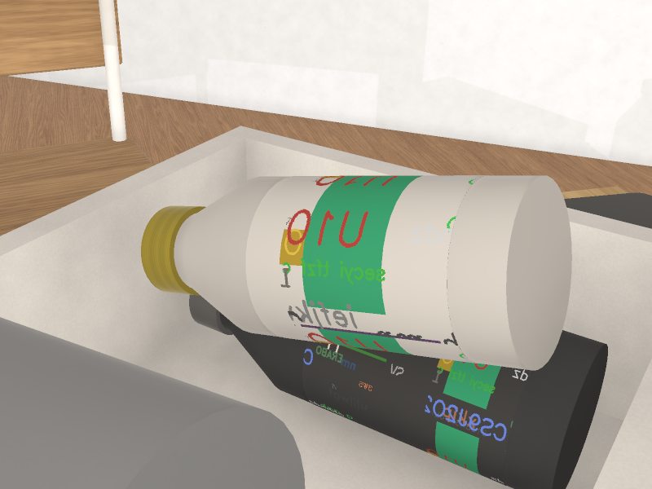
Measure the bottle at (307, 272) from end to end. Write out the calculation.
Physical size ≈ 13.5 cm
Edges: (145, 272), (570, 272)
Size in pixels = 570 − 145 = 425 px
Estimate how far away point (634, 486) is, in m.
0.168
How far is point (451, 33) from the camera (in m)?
2.857
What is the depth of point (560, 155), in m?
2.905
